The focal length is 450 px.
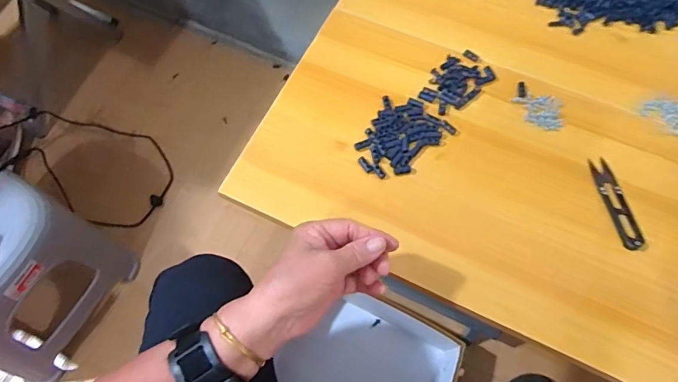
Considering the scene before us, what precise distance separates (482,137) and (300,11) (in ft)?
1.96

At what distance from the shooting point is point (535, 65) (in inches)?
21.58

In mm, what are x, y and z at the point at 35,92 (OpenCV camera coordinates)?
(-725, -237, 1001)

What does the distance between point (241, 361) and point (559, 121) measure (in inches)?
16.34

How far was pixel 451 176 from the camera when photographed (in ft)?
1.60

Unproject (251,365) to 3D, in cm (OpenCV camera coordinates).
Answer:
(-6.6, 13.1, 32.4)

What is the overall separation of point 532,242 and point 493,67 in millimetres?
205

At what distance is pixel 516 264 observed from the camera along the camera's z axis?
471 millimetres

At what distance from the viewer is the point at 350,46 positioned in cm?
53.7

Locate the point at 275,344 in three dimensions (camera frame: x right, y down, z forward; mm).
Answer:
(-48, 115, 329)

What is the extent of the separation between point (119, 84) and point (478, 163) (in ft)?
3.15

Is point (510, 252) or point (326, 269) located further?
point (510, 252)

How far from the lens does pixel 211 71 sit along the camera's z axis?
109.6cm

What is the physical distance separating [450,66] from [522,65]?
0.263 ft

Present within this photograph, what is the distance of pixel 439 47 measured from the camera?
0.55 meters

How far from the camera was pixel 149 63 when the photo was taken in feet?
3.67

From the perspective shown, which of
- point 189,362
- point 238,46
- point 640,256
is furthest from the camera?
point 238,46

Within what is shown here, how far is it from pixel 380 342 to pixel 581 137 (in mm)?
511

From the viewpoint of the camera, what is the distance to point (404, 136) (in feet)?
1.61

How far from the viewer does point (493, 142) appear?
1.657ft

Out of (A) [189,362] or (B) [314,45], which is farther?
(B) [314,45]

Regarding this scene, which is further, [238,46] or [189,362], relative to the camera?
[238,46]

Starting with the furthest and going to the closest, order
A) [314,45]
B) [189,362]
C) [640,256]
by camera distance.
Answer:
[314,45] → [640,256] → [189,362]
